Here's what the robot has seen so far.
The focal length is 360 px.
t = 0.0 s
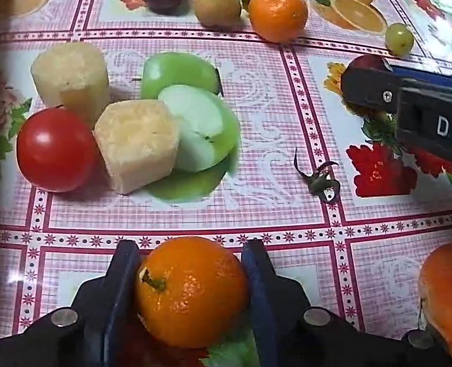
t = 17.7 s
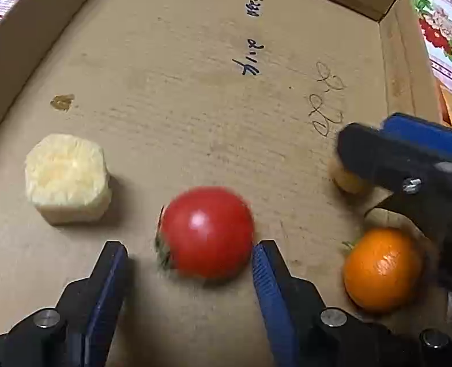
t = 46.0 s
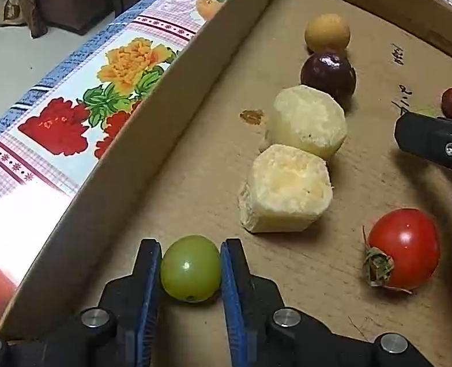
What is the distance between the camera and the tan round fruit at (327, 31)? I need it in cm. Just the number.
18.4
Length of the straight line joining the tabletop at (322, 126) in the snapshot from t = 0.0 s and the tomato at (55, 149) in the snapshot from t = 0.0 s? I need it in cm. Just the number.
12.4
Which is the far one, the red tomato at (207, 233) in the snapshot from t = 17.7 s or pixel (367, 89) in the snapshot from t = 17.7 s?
pixel (367, 89) in the snapshot from t = 17.7 s
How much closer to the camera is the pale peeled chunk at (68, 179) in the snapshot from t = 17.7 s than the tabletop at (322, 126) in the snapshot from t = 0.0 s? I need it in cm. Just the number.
6.2
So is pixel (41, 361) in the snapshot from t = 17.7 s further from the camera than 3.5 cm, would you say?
yes
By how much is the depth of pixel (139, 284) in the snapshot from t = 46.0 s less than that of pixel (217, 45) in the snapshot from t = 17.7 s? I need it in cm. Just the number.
8.5
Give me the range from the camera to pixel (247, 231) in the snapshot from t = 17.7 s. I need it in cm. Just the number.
12.2
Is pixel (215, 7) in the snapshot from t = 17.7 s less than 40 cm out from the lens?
yes
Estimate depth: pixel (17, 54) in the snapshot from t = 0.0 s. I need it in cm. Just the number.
16.5
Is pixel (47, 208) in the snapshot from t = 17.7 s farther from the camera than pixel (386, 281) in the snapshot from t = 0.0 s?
no
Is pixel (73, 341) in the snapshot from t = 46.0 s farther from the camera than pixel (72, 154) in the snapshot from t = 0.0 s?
no
